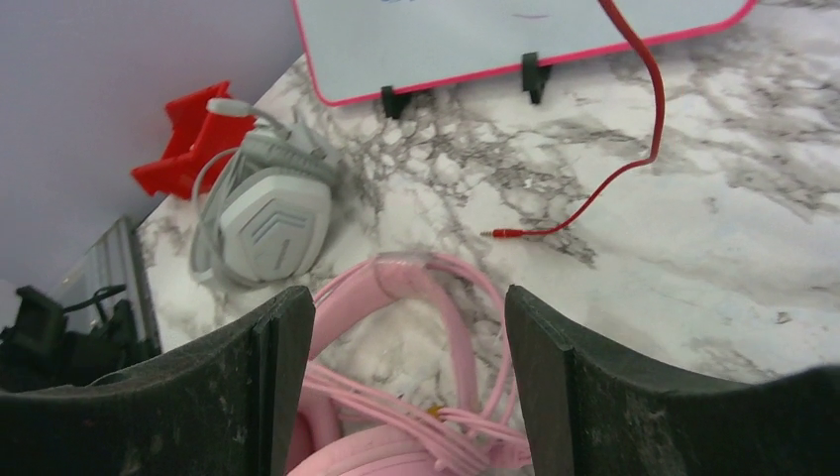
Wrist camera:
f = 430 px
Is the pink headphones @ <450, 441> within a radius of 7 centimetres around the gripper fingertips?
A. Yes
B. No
B. No
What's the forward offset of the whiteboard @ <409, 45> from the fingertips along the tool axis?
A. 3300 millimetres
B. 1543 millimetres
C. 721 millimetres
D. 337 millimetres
D. 337 millimetres
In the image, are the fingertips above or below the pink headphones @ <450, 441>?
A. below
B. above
B. above
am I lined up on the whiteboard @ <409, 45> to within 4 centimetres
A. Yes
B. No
B. No
